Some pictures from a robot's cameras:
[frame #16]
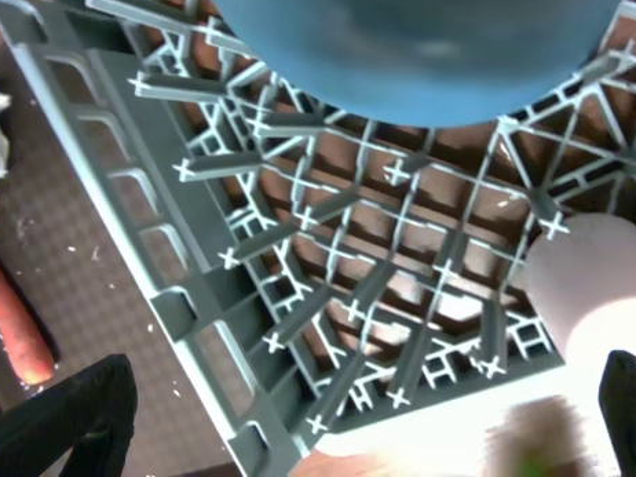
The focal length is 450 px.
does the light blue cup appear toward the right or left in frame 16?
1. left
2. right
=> 2
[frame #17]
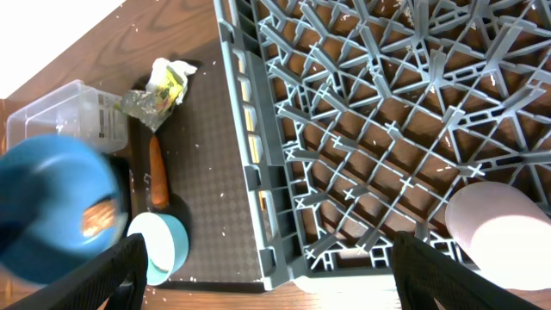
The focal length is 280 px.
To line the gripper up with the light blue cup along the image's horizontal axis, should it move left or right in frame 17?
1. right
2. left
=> 2
